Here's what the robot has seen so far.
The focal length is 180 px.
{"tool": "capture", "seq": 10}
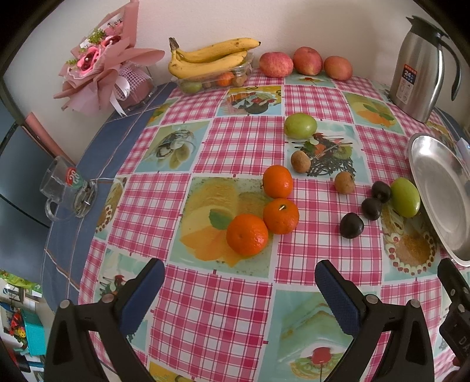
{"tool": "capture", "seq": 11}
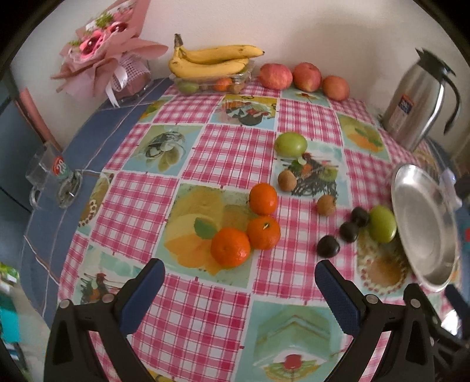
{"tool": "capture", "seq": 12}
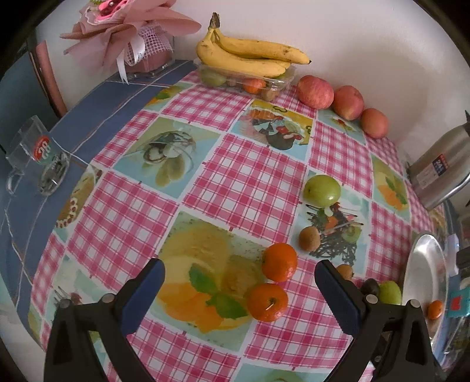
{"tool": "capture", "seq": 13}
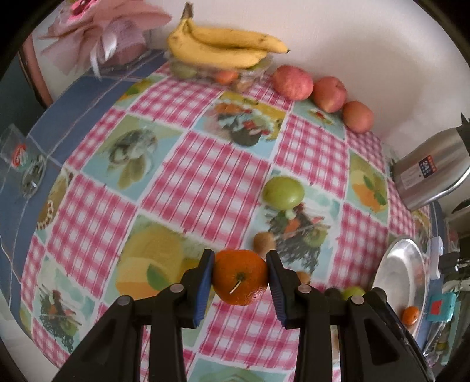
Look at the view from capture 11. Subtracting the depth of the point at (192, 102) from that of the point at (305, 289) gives -15.7 centimeters.
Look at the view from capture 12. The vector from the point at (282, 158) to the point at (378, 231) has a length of 18.2 centimeters.
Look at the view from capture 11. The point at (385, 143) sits 27.8 centimeters from the camera.
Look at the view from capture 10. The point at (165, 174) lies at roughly 25.2 centimeters from the camera.
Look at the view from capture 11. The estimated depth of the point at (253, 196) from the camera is 19.6 centimeters.
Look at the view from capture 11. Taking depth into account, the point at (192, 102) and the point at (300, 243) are 34.3 centimeters apart.
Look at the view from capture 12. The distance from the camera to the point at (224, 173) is 21.5 centimeters.
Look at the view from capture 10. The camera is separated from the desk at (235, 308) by 15.7 centimeters.
